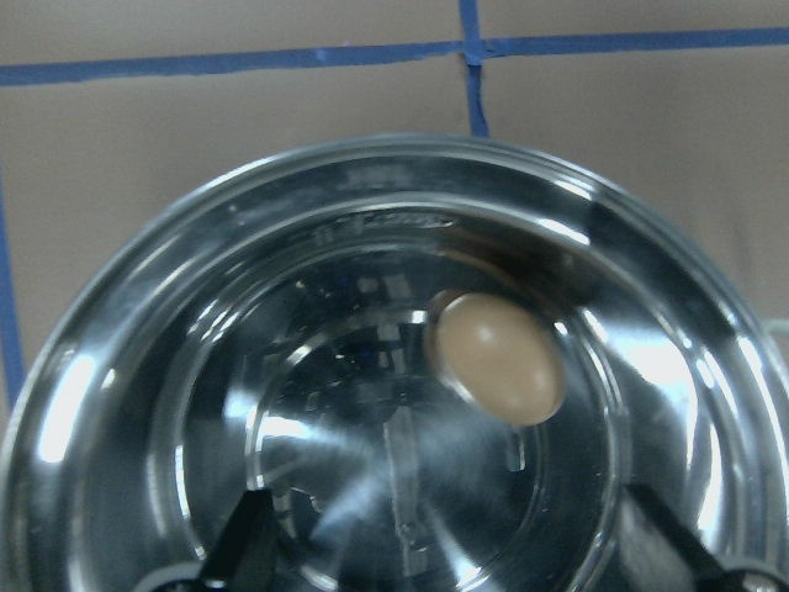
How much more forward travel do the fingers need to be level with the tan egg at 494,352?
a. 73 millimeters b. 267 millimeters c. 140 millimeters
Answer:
a. 73 millimeters
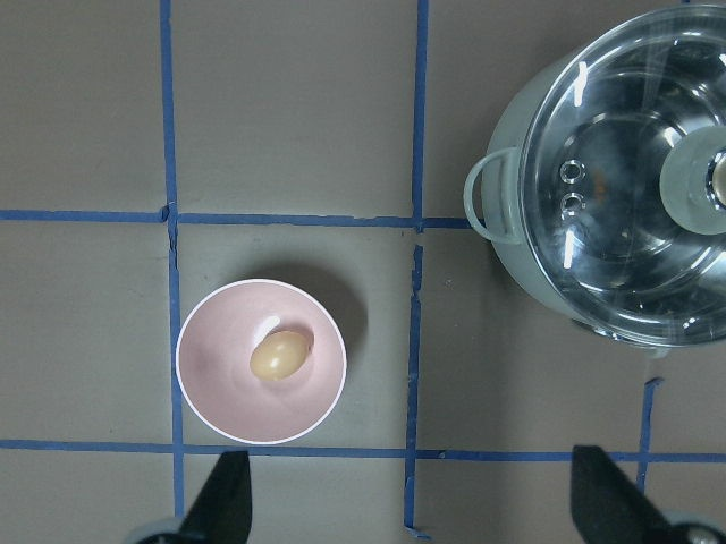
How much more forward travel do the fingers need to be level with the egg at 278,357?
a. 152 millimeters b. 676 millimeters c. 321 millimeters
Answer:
c. 321 millimeters
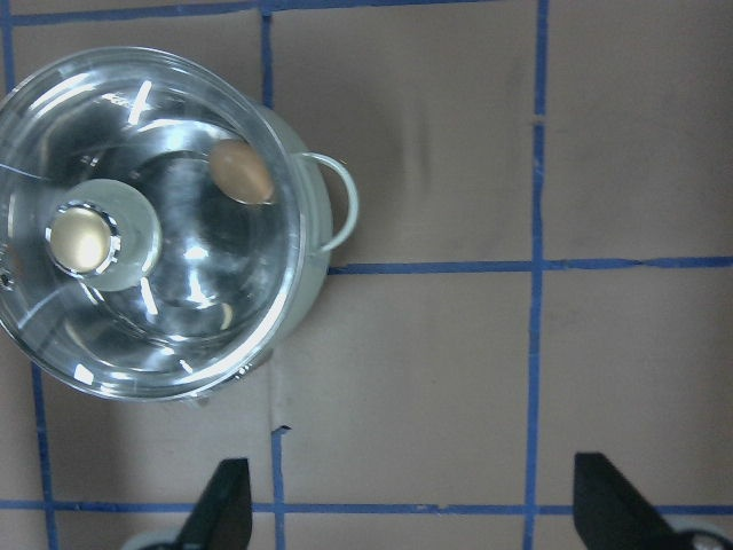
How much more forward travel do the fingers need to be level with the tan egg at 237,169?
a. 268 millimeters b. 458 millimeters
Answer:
a. 268 millimeters
